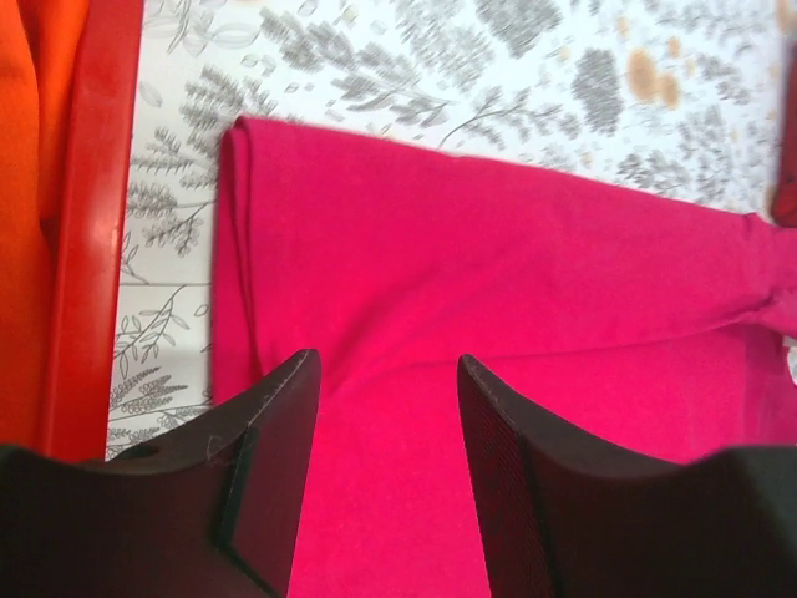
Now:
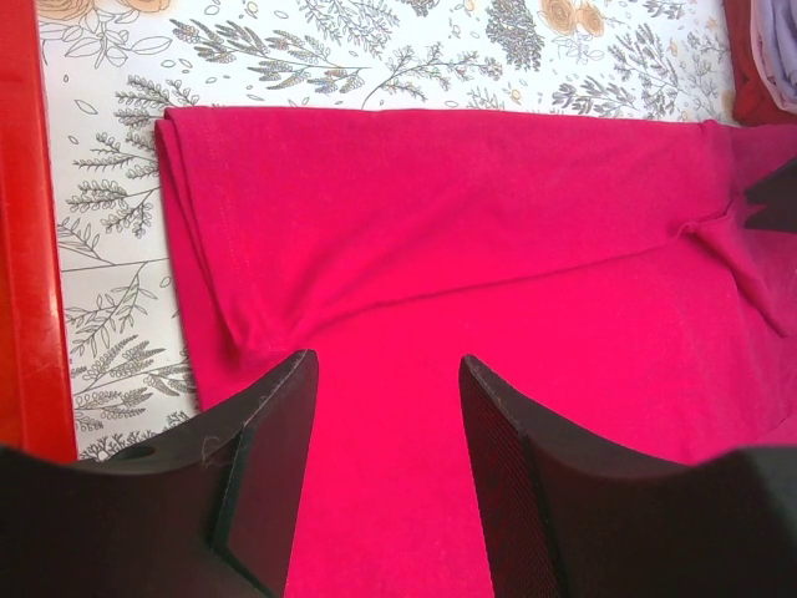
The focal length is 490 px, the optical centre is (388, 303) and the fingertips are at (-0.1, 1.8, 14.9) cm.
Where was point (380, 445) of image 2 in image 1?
[389, 515]
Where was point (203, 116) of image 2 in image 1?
[282, 133]
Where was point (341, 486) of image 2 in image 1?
[343, 554]
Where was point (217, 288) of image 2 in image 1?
[257, 326]
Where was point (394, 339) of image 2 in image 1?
[425, 404]
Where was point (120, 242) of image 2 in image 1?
[159, 258]
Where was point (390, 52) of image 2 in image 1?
[477, 92]
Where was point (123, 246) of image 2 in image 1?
[162, 263]
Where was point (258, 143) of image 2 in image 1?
[332, 173]
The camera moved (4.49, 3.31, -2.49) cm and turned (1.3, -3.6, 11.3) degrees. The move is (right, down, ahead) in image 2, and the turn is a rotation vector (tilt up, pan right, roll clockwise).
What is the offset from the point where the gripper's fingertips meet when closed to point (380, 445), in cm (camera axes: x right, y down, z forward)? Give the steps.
Same point in image 1: (389, 515)
Lens distortion: small
Without the rotation = (389, 515) rotated by (-1.3, 3.6, -11.3) degrees = (463, 522)
Shift in x = 463 - 380 = 83 px
Pixels from centre = 463 - 388 = 75 px
Depth = (focal length * move right - pixels from centre * move ahead) / shift = (490 * 4.49 - 75 * (-2.49)) / 83 = (2200.1 - (-186.75)) / 83 = 2386.85 / 83 = 28.8 cm
Right of the camera = (x - centre x) * depth / focal length = (380 - 388) * 28.8 / 490 = -0.5 cm
Down from the camera = (y - centre y) * depth / focal length = (445 - 303) * 28.8 / 490 = 8.3 cm
From the fingertips = (right, down, depth) - fingertips = (-0.5, 8.3, 28.8) - (-0.1, 1.8, 14.9) = (-0.4, 6.5, 13.9) cm
Between the fingers? no
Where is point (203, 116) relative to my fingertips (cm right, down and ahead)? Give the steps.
Same point in image 1: (282, 133)
Lens distortion: small
Without the rotation = (282, 133) rotated by (-1.3, 3.6, -11.3) degrees = (285, 168)
Shift in x = 285 - 203 = 82 px
Pixels from centre = 285 - 388 = -103 px
Depth = (focal length * move right - pixels from centre * move ahead) / shift = (490 * 4.49 - (-103) * (-2.49)) / 82 = (2200.1 - 256.47) / 82 = 1943.63 / 82 = 23.7 cm
Right of the camera ≈ -9.1 cm
Down from the camera ≈ -9.1 cm
From the fingertips = (right, down, depth) - fingertips = (-9.1, -9.1, 23.7) - (-0.1, 1.8, 14.9) = (-9.0, -10.9, 8.8) cm
Between the fingers? no
